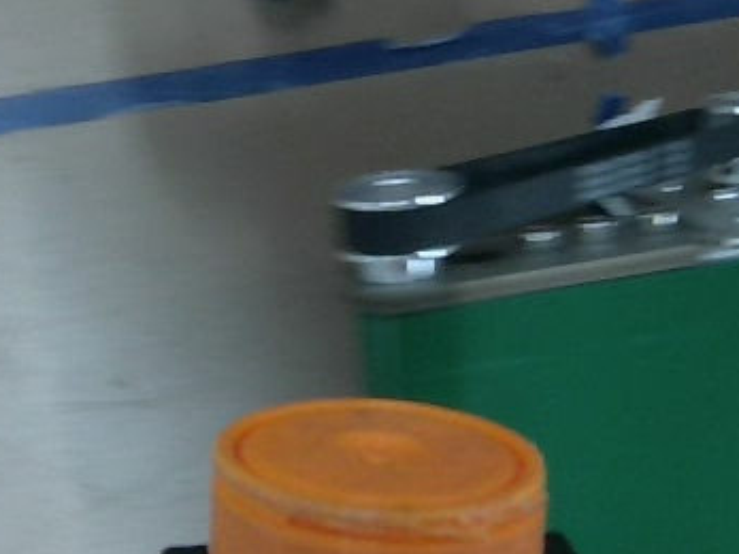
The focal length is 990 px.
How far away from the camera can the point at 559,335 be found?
0.767 ft

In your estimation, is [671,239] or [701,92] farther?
[701,92]

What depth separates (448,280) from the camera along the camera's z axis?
22.7cm

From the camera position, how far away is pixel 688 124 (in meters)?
0.259

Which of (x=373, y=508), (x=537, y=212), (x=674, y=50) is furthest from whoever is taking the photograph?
(x=674, y=50)

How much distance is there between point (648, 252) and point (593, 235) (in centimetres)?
1.4

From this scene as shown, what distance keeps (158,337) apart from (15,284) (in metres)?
0.045

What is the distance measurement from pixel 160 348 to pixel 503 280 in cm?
11.6

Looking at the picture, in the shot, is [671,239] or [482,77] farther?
[482,77]

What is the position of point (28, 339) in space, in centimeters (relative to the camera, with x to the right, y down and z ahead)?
(-10.1, 1.9, 28.5)

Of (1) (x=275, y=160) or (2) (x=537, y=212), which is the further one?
(1) (x=275, y=160)

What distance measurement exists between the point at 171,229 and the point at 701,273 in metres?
0.142

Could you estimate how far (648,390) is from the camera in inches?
9.57

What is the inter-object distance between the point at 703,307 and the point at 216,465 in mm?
140

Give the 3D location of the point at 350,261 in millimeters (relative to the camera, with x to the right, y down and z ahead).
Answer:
(-5, -4, 227)

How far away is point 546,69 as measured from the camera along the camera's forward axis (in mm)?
289

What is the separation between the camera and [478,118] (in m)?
0.290

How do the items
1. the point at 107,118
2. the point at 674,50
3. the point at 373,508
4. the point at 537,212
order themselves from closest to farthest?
the point at 373,508 → the point at 537,212 → the point at 107,118 → the point at 674,50

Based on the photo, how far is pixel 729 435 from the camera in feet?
0.826

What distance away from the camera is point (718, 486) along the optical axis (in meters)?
0.256

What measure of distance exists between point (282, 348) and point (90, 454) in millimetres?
68

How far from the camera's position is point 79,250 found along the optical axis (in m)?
0.279

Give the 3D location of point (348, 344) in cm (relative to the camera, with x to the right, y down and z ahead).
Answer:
(-0.7, 2.1, 30.5)
